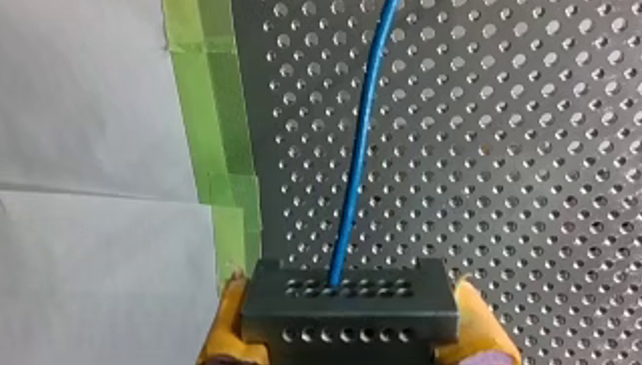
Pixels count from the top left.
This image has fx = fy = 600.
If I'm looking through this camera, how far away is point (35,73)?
About 482 mm from the camera.
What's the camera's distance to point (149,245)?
I'd estimate 518 mm.
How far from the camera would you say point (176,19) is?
Looks like 441 mm.
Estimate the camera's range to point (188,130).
Approximately 469 mm.
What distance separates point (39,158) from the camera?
Point (39,158) sits about 512 mm away.
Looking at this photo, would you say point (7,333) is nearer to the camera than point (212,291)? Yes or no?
No
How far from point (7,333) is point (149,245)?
The distance is about 209 mm.
